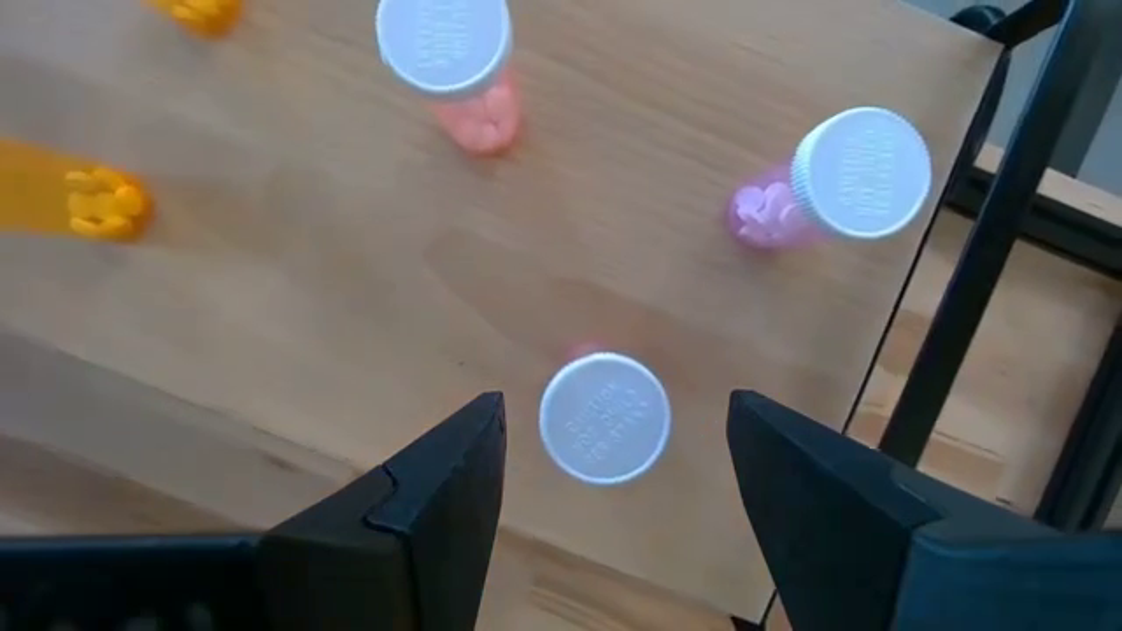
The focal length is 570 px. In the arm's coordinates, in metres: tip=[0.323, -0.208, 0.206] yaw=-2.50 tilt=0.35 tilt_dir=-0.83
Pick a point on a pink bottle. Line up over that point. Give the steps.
Pink bottle: pixel (856, 172)
Where the gripper would land: (614, 373)
Offset right in the picture ≈ 0.046 m
Offset up in the picture ≈ 0.047 m
Picture right, in the arm's axes = (cos(yaw), sin(yaw)) = (cos(-2.50), sin(-2.50)) = (-0.801, -0.598)
Picture up, in the arm's axes = (-sin(yaw), cos(yaw)) = (0.598, -0.801)
Move = offset right × picture right + offset up × picture up = 0.046 × (-0.801, -0.598) + 0.047 × (0.598, -0.801) = (-0.009, -0.065) m
Target = tip + move = (0.323, -0.208) + (-0.009, -0.065) = (0.314, -0.273) m
Distance to move = √((-0.009)² + (-0.065)²) = 0.066 m
Lined up before the move (within 0.02 m)? 0.066 ≥ 0.02, so no
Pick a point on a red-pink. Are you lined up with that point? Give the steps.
Red-pink: pixel (446, 42)
Where the gripper would land: (614, 373)
Offset right in the picture ≈ -0.035 m
Offset up in the picture ≈ 0.071 m
Picture right, in the arm's axes = (cos(yaw), sin(yaw)) = (cos(-2.50), sin(-2.50)) = (-0.801, -0.598)
Picture up, in the arm's axes = (-sin(yaw), cos(yaw)) = (0.598, -0.801)
Move = offset right × picture right + offset up × picture up = -0.035 × (-0.801, -0.598) + 0.071 × (0.598, -0.801) = (0.070, -0.036) m
Target = tip + move = (0.323, -0.208) + (0.070, -0.036) = (0.393, -0.244) m
Distance to move = √(0.070² + (-0.036)²) = 0.079 m
Lined up (within 0.02 m)? 0.079 ≥ 0.02, so no
